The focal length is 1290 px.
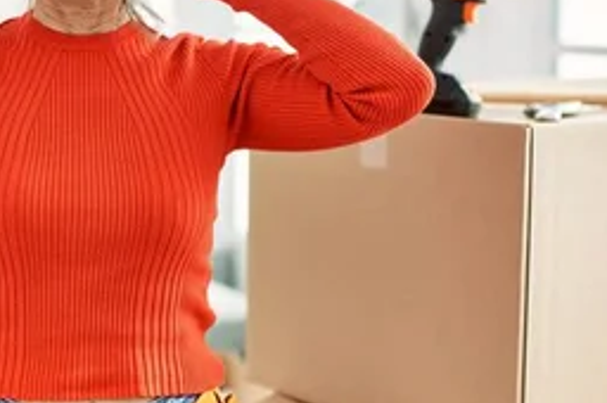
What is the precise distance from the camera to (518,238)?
129 cm

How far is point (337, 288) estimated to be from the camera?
59.7 inches

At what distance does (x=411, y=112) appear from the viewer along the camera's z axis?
1183 mm

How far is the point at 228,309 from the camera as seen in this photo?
10.9 ft

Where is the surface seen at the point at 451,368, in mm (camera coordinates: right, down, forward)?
(157, 178, 1386)

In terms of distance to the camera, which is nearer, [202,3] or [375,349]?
[375,349]

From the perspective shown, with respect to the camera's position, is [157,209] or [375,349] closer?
[157,209]

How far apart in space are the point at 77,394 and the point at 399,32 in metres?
1.99

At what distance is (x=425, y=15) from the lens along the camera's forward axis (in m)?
2.86

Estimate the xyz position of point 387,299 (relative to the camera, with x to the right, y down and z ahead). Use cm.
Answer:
(9, 11, 145)

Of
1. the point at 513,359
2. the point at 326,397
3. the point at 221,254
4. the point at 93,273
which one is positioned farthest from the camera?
the point at 221,254

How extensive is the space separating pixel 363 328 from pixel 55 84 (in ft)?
1.74

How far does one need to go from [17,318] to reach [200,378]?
171 millimetres

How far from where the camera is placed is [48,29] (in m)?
1.16

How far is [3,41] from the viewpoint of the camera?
3.79 feet

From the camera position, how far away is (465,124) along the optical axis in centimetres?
133

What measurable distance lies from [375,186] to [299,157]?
0.13 metres

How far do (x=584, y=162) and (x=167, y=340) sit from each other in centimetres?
47

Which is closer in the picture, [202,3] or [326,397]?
[326,397]

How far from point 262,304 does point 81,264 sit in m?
0.56

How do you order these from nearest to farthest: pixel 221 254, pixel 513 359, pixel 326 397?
1. pixel 513 359
2. pixel 326 397
3. pixel 221 254

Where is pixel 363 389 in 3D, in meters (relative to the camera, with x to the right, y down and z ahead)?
(0.07, 0.22, 1.51)

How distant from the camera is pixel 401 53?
116 cm
